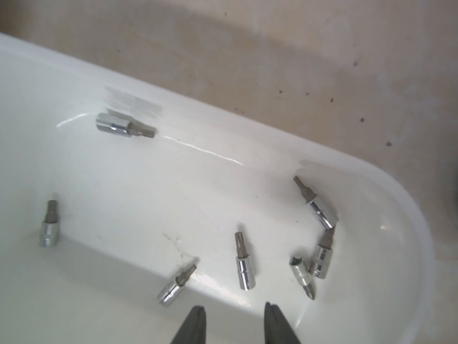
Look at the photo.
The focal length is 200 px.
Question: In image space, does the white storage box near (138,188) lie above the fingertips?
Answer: Yes.

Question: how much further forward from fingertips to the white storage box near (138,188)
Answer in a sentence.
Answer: It's 7.5 cm.

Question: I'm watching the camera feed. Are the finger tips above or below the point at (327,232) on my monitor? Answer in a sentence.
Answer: The finger tips appear below the point at (327,232) in the shot.

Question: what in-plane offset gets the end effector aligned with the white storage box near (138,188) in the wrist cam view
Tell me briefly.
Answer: 7.5 cm to the left and 2.0 cm up, roughly.

